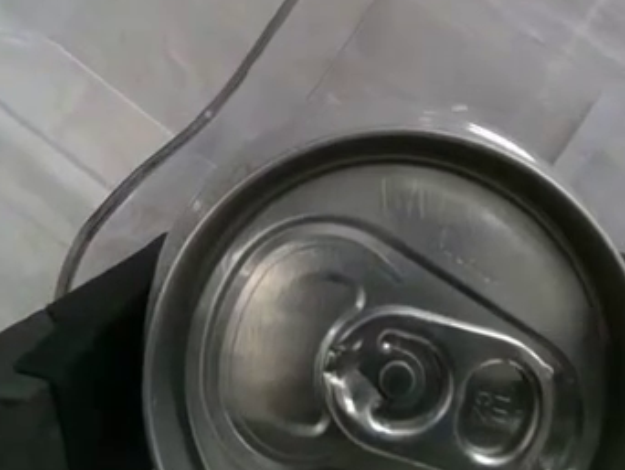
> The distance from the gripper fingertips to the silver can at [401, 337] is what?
1.4 inches
